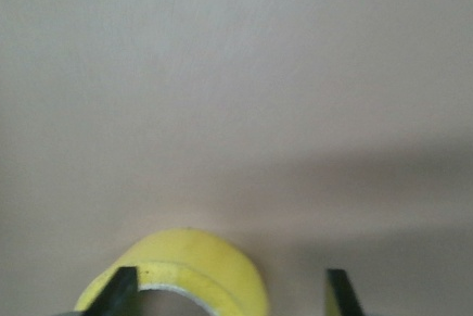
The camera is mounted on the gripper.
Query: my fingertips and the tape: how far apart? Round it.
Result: ~4 centimetres.
